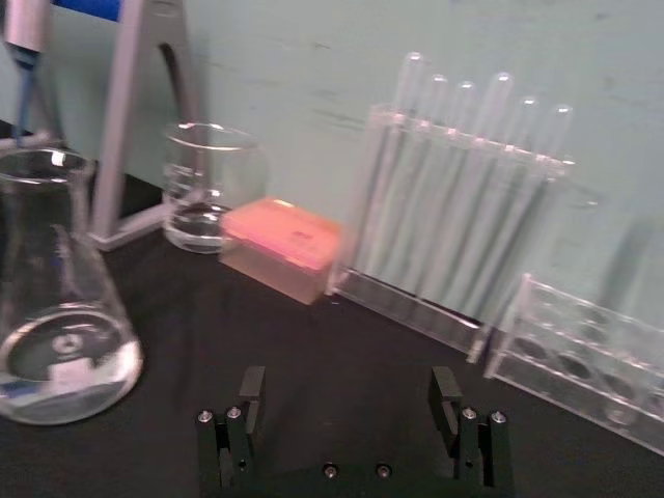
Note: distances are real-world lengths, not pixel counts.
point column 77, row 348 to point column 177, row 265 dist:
0.18 m.
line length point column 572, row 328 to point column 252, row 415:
0.30 m.
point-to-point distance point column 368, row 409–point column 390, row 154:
0.24 m.
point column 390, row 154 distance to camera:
0.40 m.
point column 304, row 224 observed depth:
0.43 m.
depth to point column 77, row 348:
0.24 m.
